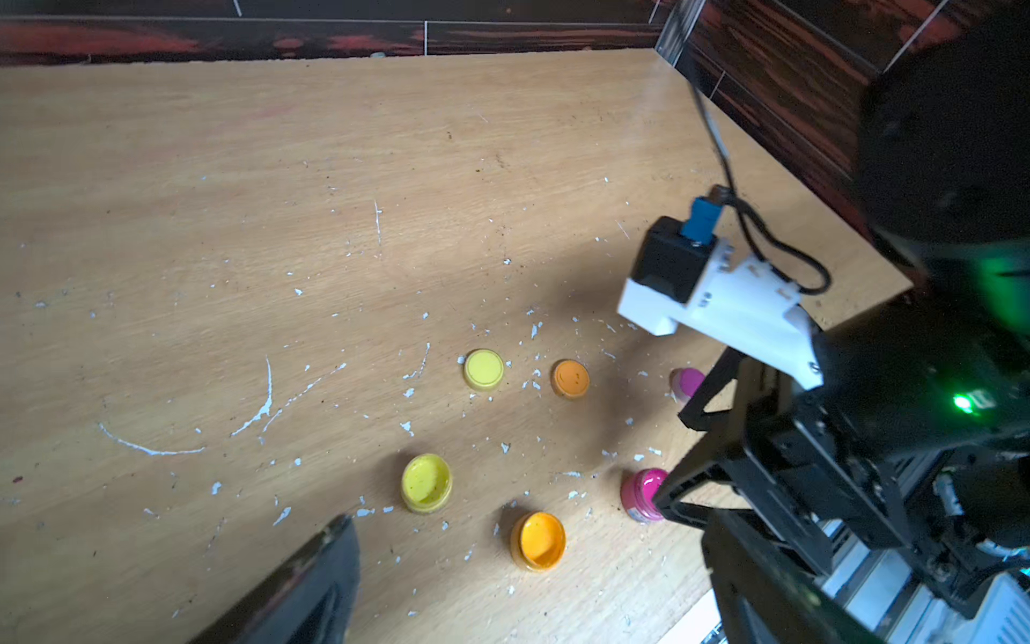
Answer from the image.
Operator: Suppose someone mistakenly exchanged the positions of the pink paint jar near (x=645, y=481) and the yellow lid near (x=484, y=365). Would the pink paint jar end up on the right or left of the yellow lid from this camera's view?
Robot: left
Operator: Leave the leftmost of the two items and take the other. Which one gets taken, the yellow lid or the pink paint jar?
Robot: the pink paint jar
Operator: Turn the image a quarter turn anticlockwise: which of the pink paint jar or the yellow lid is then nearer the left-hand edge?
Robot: the yellow lid
